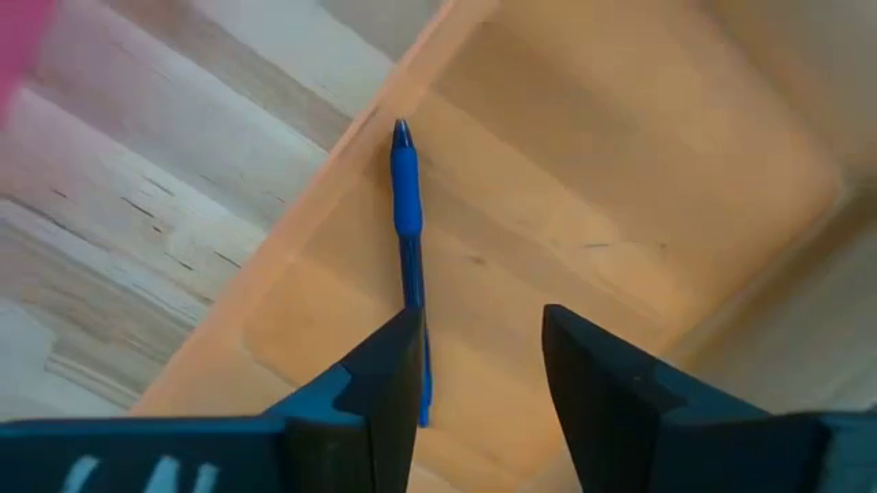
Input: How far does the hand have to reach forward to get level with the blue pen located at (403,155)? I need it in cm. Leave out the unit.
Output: 7.8
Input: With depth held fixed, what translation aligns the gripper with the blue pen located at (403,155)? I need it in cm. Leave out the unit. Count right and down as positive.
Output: [-2.8, -2.8]
